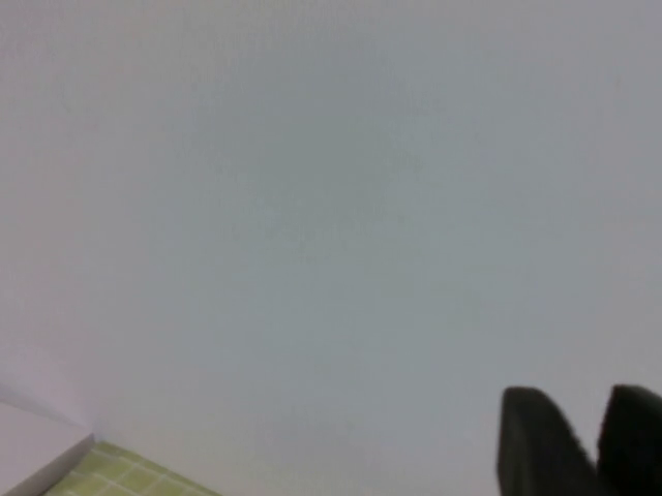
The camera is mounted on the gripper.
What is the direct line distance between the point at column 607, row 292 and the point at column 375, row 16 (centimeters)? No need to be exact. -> approximately 25 centimeters
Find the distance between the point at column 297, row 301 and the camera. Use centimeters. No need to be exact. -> approximately 57 centimeters
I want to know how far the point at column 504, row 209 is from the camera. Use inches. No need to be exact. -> approximately 17 inches
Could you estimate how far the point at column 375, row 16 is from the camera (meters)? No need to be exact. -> approximately 0.42 meters
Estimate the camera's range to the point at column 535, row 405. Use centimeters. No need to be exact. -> approximately 10 centimeters
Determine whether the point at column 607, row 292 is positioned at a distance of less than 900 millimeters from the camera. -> yep
